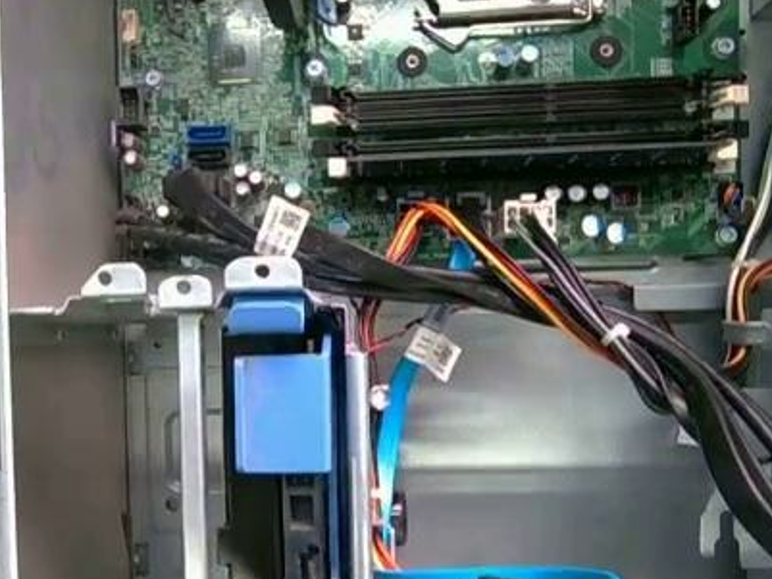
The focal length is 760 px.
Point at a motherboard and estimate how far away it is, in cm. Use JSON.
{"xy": [359, 52], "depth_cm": 30.4}
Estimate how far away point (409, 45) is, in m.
0.302
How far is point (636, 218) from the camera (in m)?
0.295
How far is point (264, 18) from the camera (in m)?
0.307
